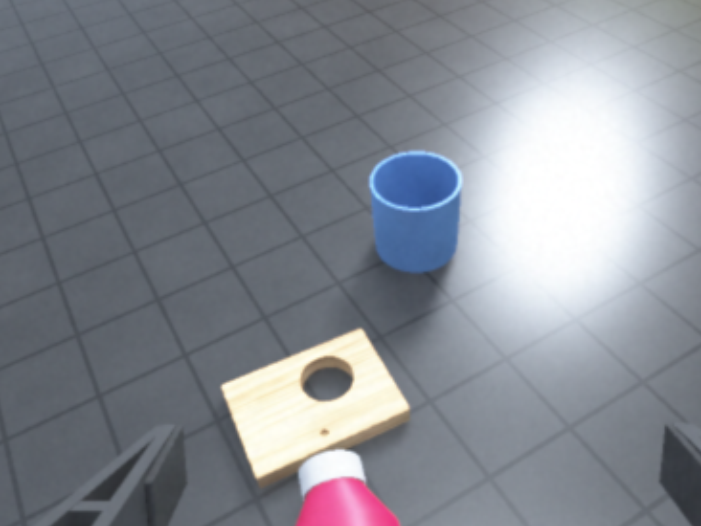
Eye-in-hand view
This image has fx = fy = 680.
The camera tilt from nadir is 44 degrees.
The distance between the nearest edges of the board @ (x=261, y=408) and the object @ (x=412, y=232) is 2.4 in.
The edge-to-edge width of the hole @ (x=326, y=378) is 1.2 in.
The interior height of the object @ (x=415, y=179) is 2.0 in.
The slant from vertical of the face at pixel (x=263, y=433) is 90 degrees.
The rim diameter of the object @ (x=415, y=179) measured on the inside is 2.1 in.
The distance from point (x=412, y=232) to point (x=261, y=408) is 5.4 in.
